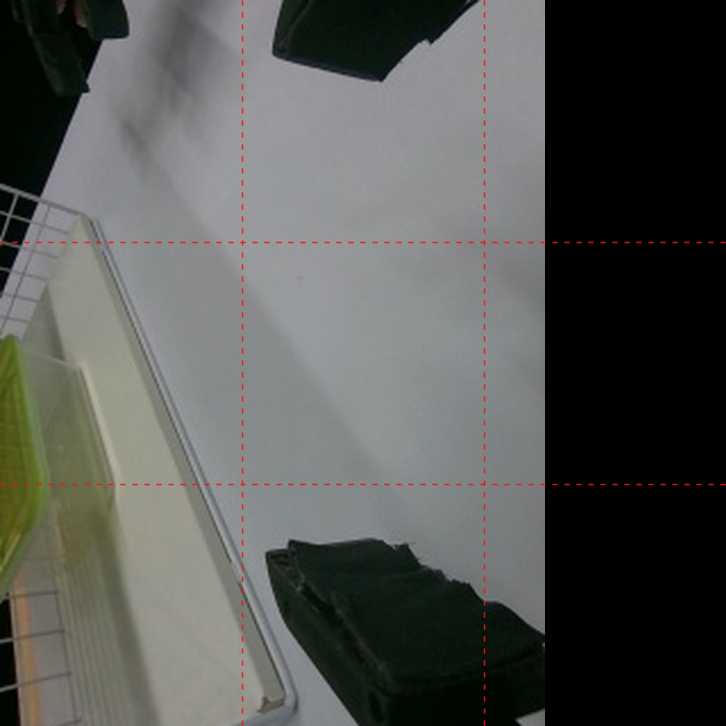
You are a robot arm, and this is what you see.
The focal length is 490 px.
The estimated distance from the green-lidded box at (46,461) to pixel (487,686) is 259mm.
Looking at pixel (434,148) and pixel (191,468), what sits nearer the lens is pixel (434,148).
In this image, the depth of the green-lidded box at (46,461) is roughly 269mm.
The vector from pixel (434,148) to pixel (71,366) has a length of 285mm.
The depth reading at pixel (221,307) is 271mm.
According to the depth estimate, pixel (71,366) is 360mm from the camera.
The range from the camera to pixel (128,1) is 464mm.
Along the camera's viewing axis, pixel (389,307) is 189mm out.
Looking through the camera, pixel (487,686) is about 58mm away.
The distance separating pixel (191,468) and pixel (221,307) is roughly 88mm.
